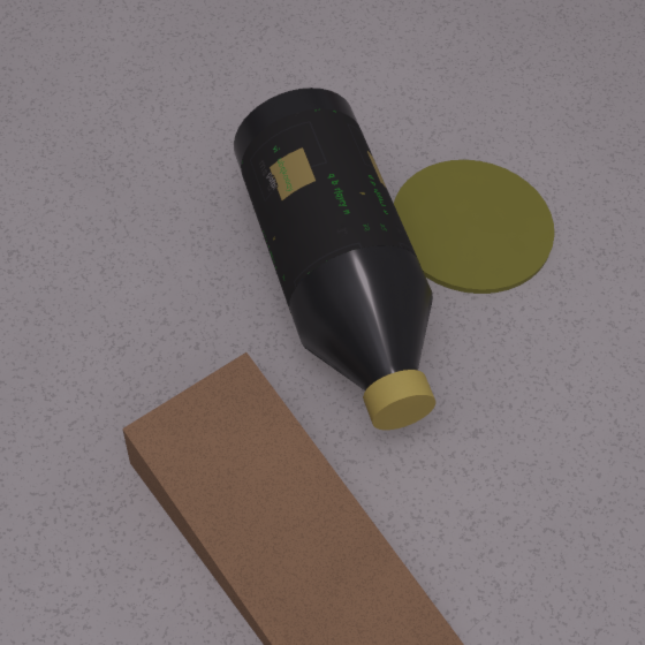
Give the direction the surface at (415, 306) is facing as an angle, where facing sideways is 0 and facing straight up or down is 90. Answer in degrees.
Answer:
39 degrees
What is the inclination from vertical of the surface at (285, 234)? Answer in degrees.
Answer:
33 degrees
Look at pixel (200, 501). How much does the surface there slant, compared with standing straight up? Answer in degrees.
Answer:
80 degrees
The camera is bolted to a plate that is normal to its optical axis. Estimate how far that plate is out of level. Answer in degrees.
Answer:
33 degrees
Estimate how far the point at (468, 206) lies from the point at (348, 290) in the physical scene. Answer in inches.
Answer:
5 inches
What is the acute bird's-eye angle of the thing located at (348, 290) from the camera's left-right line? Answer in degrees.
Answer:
73 degrees
